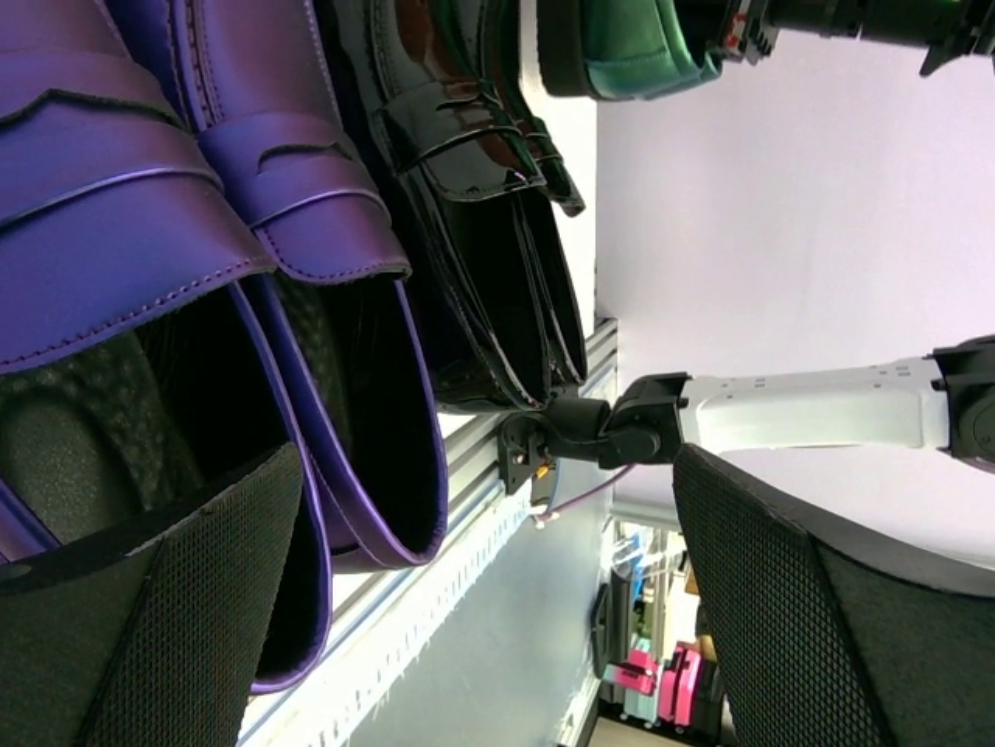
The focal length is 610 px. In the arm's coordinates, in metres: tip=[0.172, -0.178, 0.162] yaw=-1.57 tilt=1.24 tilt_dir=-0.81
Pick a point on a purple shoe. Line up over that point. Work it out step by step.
Purple shoe: pixel (240, 66)
Going straight down, the gripper lands at: (263, 421)
Gap right in the image ≈ 0.018 m (measured parallel to the ground, though from here the point appears left of the landing spot)
Gap up in the image ≈ 0.106 m
Image right, in the arm's axes = (cos(yaw), sin(yaw)) = (cos(-1.57), sin(-1.57)) = (0.001, -1.000)
Image up, in the arm's axes = (-sin(yaw), cos(yaw)) = (1.000, 0.001)
Move = gap right · image right + gap up · image up = 0.018 · (0.001, -1.000) + 0.106 · (1.000, 0.001) = (0.106, -0.018) m
Goal = tip + move = (0.172, -0.178) + (0.106, -0.018) = (0.278, -0.196) m
Distance to move = √(0.106² + (-0.018)²) = 0.108 m
Lined up already (within 0.02 m)? 0.108 ≥ 0.02, so no
